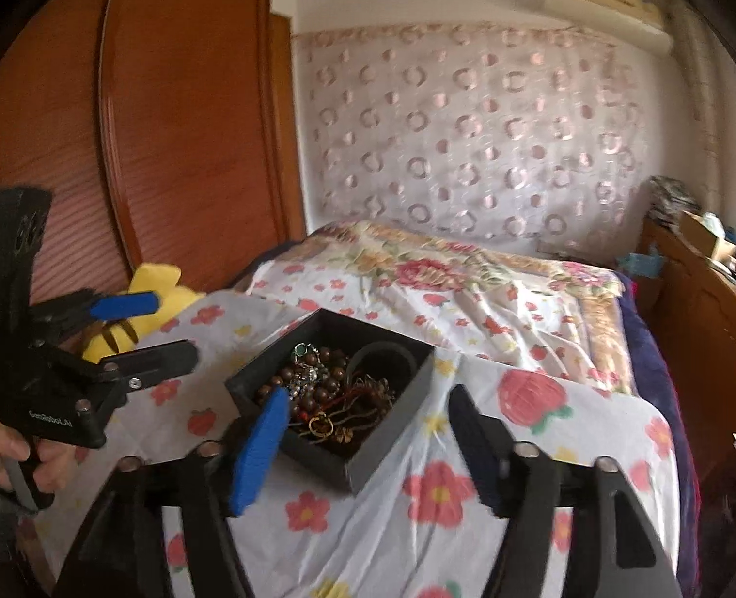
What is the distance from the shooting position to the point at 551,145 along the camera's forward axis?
4.617 feet

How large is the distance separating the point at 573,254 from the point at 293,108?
2244 millimetres

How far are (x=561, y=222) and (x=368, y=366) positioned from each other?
6.322ft

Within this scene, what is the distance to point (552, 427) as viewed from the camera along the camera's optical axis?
0.722 ft

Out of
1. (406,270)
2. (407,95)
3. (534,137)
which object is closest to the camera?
(406,270)

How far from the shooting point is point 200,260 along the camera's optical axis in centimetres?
93.3

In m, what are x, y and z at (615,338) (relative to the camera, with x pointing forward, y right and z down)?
(0.687, 0.771, 0.110)

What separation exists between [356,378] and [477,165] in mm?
1844

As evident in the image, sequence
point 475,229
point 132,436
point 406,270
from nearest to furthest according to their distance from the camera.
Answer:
point 132,436 → point 406,270 → point 475,229

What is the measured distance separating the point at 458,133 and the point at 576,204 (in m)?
0.884

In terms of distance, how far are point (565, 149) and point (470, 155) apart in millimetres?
634

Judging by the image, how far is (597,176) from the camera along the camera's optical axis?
4.401ft

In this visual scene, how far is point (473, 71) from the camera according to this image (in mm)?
1367

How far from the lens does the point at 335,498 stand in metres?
0.185

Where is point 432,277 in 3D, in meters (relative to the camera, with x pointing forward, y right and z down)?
(1.048, 0.231, -0.078)

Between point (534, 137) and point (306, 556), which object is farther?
point (534, 137)

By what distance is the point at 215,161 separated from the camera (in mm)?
895

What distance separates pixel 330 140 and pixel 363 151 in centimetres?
27.8

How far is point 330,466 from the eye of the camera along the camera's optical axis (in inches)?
6.55

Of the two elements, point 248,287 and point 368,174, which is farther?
point 368,174

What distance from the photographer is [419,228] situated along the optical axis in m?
2.077

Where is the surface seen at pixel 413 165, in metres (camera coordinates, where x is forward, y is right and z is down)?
(1.859, 0.305, -0.908)
